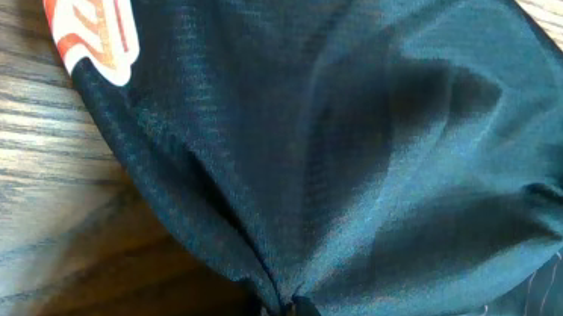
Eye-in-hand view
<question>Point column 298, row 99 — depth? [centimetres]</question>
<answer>14.2 cm</answer>
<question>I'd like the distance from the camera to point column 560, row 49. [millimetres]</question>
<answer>183 mm</answer>
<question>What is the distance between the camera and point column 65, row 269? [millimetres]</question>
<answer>129 mm</answer>
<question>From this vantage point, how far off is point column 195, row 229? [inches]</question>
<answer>5.1 in</answer>
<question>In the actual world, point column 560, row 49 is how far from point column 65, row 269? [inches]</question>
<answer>7.3 in</answer>
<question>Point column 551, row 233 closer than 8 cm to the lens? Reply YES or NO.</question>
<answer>NO</answer>
